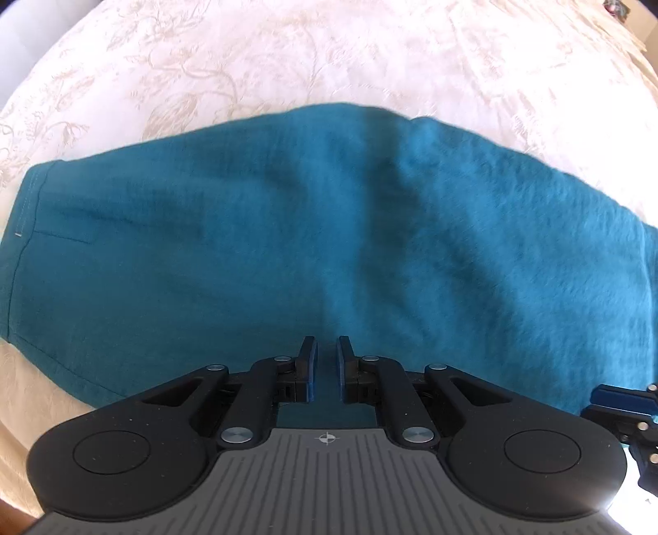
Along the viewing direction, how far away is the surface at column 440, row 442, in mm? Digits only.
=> 57
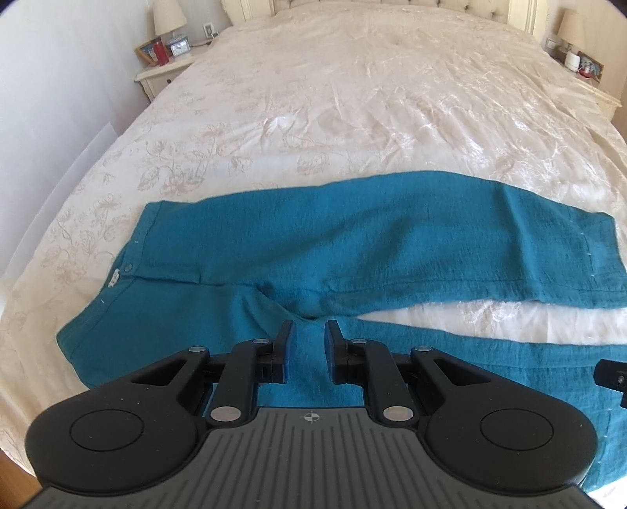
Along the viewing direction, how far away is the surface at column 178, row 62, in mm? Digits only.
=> 1192
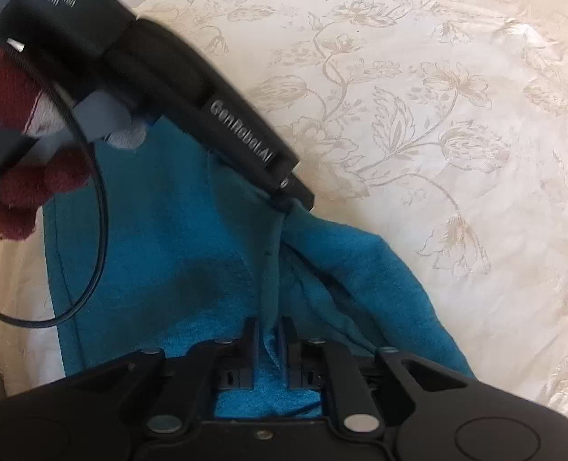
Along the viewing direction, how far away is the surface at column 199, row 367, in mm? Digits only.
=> 78
